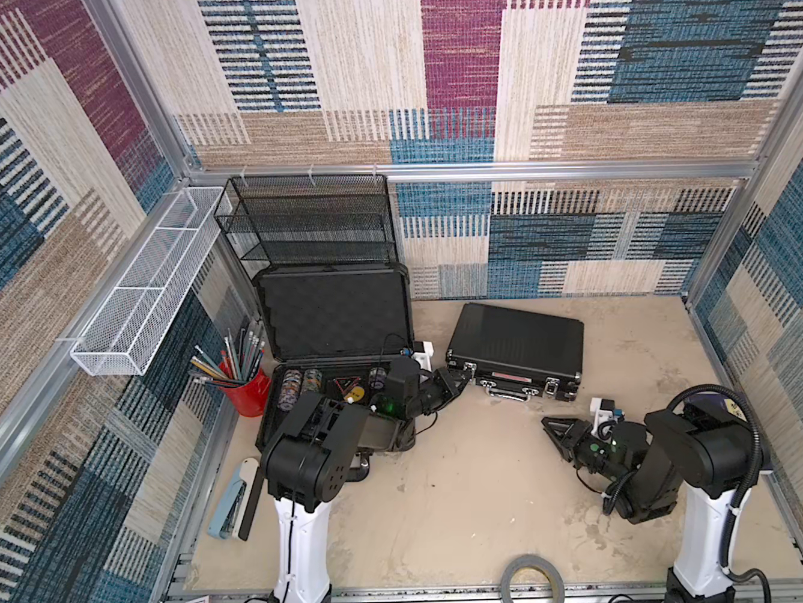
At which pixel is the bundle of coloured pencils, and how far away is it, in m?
(235, 365), 0.977 m
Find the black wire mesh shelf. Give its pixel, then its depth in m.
(279, 221), 1.069 m
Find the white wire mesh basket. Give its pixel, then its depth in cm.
(125, 337), 71.4 cm
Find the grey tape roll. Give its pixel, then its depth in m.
(527, 561), 0.796 m
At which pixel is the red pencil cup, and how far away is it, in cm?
(250, 397), 94.7 cm
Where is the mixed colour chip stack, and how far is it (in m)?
(288, 391), 1.005 m
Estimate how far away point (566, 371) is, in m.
0.963
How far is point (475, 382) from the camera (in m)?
1.033
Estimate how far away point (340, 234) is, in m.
1.106
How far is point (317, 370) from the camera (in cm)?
103.8
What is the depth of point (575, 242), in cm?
114.4
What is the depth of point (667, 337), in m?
1.155
